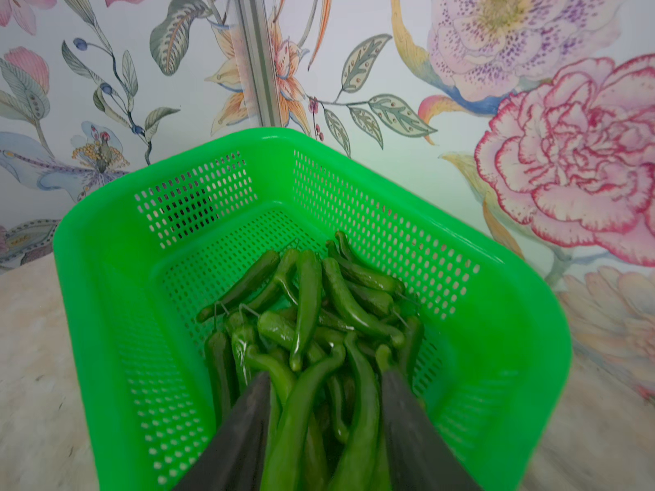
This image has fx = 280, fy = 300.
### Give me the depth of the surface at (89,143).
36.1cm

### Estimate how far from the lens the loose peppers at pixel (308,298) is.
20.7cm

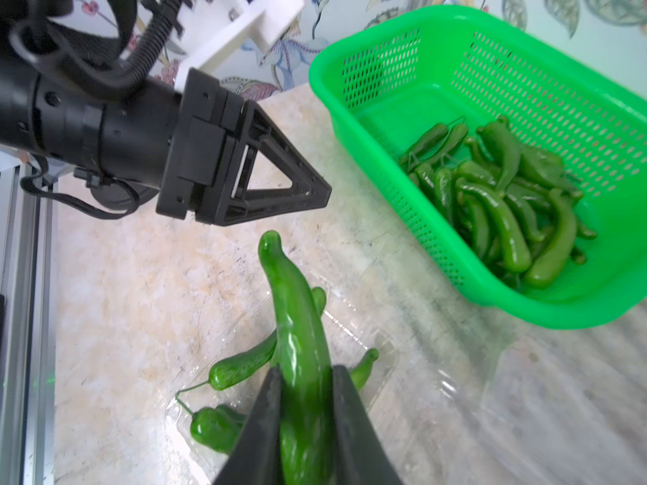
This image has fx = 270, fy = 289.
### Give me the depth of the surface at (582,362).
28.1cm

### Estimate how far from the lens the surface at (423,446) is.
25.0cm

